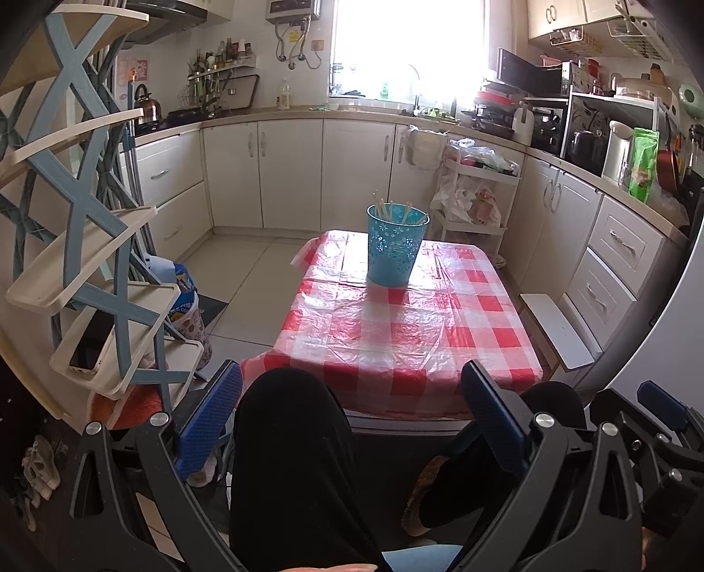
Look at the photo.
Input: How far is the point at column 368, row 512 from me, looking through this camera? Use m. Leave out the unit.
Output: 0.53
Input: Work out whether the point at column 212, row 274 or the point at column 449, row 417 is the more distant one.
Output: point at column 212, row 274
Input: Nearer to camera: the point at column 375, row 270, or the point at column 240, row 138?
Output: point at column 375, row 270
Input: What's the z-distance of the point at column 368, row 69 from the camera? Use m. Leave out the unit.
Output: 1.46
Input: Between the point at column 307, row 228 and the point at column 375, row 270, how far is it? Use m. Leave out the unit.
Output: 1.11
Input: what depth is the point at column 307, row 228 at
Use m. Leave out the unit.
Output: 1.63
